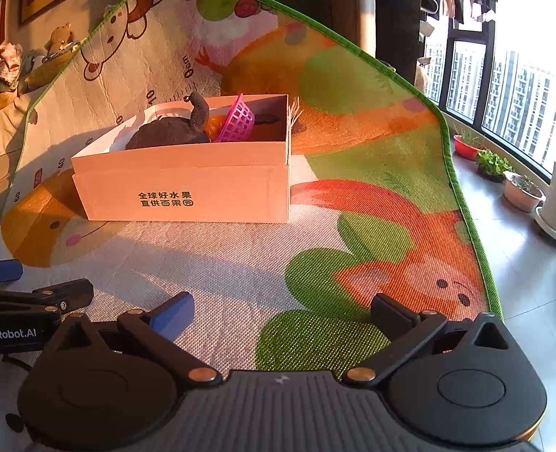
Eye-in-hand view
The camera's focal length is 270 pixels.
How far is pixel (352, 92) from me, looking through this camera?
0.347 m.

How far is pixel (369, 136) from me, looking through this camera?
0.344 m.

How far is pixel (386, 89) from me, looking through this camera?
0.332 m.

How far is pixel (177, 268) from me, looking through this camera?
0.179 m.

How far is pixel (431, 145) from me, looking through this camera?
0.314 m.

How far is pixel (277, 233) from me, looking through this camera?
0.209 m.

